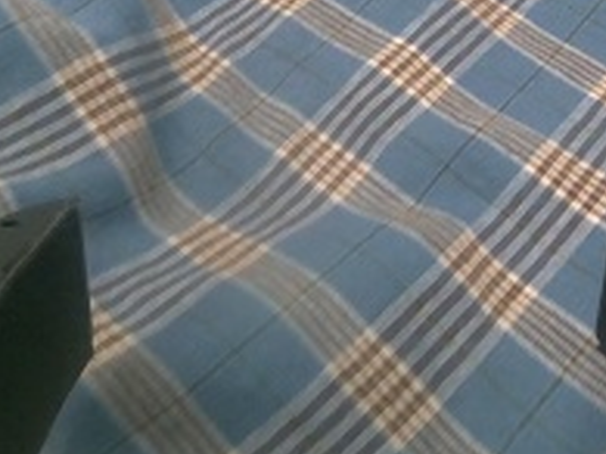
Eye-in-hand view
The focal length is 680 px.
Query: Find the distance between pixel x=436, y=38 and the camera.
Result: Around 17.7 centimeters.
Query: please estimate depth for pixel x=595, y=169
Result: Estimated at 16.0 centimeters.
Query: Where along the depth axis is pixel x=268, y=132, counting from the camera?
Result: About 16.3 centimeters.
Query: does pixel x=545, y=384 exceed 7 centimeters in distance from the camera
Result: yes
